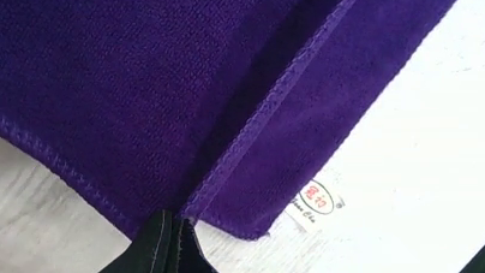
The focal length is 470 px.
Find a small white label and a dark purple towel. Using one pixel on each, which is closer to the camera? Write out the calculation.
Small white label: pixel (316, 203), depth: about 22.7 cm
Dark purple towel: pixel (180, 41), depth: about 15.8 cm
Comparison: 15.8 < 22.7
Closer: dark purple towel
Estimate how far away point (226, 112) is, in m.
0.174
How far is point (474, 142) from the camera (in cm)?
25.2
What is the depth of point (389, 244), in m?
0.263
